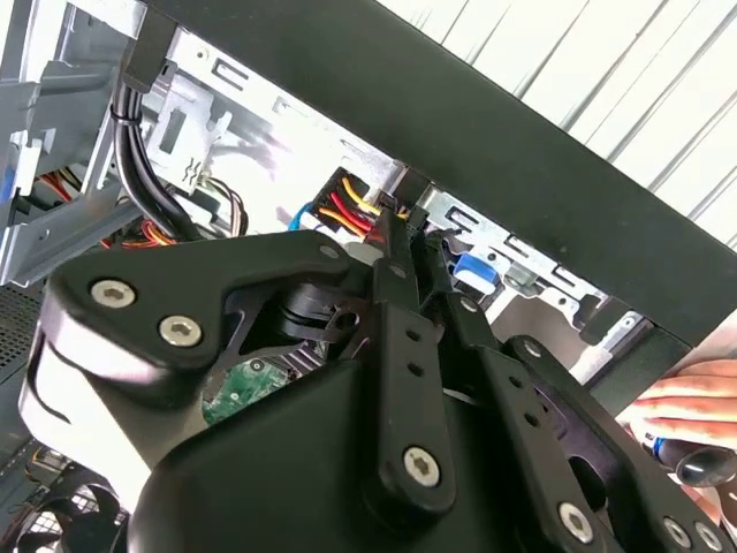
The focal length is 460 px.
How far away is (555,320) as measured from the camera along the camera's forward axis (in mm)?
241

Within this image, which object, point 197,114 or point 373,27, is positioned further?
point 197,114

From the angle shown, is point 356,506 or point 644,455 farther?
point 644,455

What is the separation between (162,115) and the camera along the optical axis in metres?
0.26

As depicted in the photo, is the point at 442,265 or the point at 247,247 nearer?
the point at 247,247

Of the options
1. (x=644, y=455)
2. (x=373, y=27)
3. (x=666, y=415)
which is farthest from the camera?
(x=666, y=415)

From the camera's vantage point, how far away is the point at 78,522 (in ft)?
1.15

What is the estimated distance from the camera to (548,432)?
0.08 meters

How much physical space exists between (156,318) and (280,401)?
0.02 meters

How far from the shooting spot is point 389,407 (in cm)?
7.1

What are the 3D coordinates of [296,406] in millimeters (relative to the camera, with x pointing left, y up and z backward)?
(11, -21, -72)

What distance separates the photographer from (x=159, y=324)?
0.07 metres

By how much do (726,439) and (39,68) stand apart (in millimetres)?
479

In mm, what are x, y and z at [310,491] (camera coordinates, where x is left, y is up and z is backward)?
(8, -29, -60)

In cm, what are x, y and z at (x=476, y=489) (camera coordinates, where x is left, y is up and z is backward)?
(-1.8, -3.5, -7.3)

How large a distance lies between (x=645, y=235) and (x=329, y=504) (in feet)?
0.48

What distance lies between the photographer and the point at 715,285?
0.16m

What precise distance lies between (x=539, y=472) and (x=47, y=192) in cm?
39.0

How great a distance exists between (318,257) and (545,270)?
9.9cm

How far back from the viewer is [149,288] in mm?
75

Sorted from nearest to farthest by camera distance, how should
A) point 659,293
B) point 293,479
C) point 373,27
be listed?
point 293,479
point 373,27
point 659,293

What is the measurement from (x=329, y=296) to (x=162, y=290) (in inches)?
1.78

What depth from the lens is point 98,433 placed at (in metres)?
0.07
